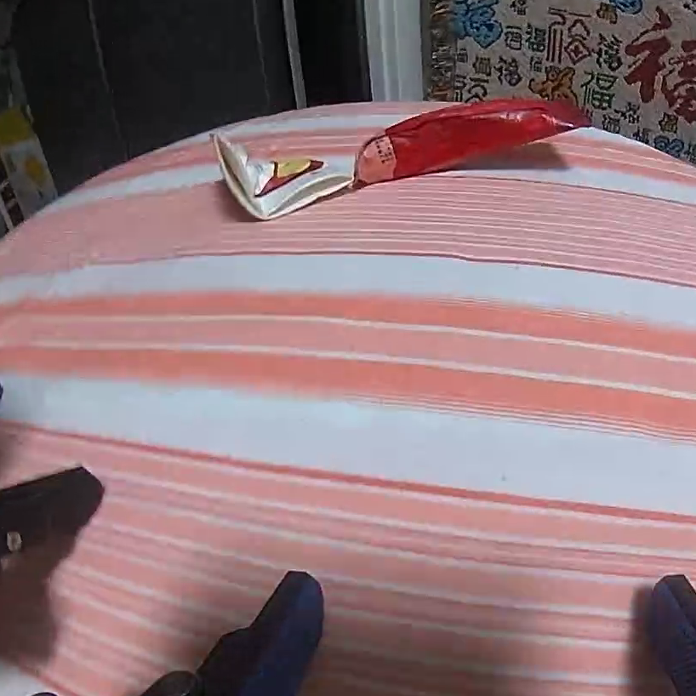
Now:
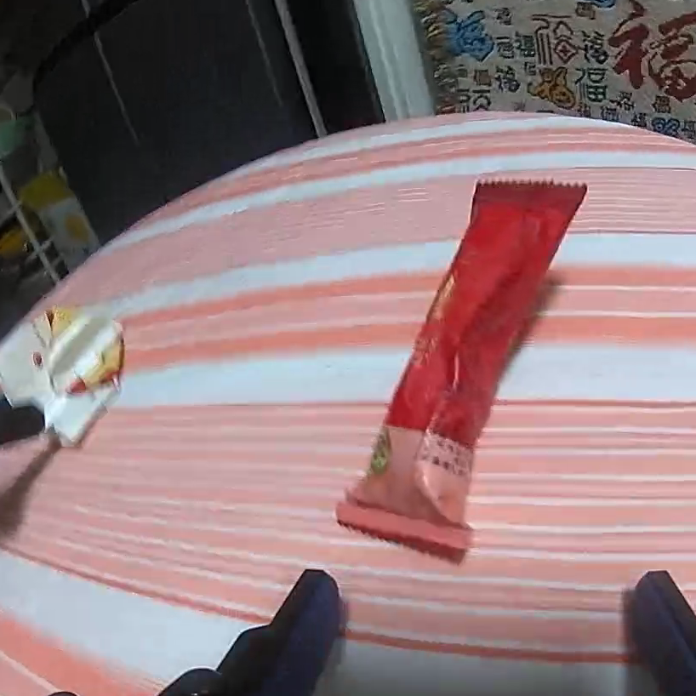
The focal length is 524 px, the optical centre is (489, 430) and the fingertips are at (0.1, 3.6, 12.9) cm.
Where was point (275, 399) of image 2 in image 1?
[224, 453]
